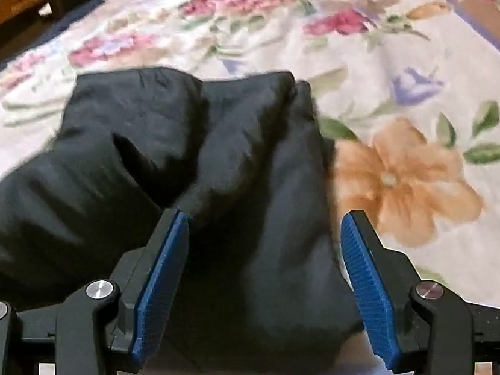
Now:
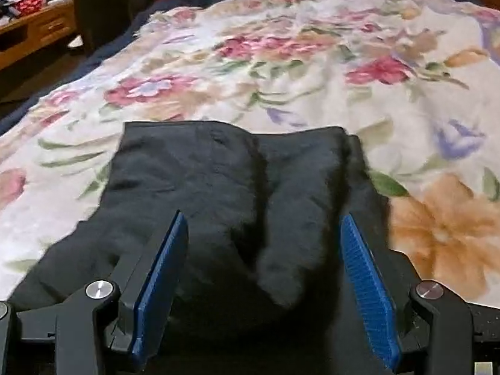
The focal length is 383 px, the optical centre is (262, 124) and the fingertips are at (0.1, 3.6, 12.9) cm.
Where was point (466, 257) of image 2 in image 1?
[414, 201]
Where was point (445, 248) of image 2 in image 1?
[392, 191]
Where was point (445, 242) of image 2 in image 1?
[392, 186]
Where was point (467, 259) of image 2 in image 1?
[415, 203]
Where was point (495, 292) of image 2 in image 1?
[445, 239]
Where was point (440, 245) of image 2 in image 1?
[386, 188]
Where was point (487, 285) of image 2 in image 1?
[436, 231]
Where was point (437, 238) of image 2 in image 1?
[384, 181]
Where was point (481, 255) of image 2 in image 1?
[430, 200]
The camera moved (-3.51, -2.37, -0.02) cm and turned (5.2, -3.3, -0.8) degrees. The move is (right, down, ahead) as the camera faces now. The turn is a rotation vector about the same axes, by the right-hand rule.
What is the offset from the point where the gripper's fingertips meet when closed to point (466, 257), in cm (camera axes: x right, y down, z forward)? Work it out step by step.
Same point in image 1: (414, 201)
Lens distortion: too large to triangulate
Estimated depth: about 29.0 cm
Right of the camera: about 18.2 cm
Down from the camera: about 11.8 cm
Offset = (right, down, depth) - fingertips = (18.2, 11.8, 29.0) - (0.1, 3.6, 12.9) = (18.1, 8.2, 16.1) cm
Between the fingers? no
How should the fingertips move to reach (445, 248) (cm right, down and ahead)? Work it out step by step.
Same point in image 1: (392, 191)
Lens distortion: too large to triangulate
Estimated depth: about 30.6 cm
Right of the camera: about 16.7 cm
Down from the camera: about 11.2 cm
Offset = (right, down, depth) - fingertips = (16.7, 11.2, 30.6) - (0.1, 3.6, 12.9) = (16.6, 7.6, 17.7) cm
Between the fingers? no
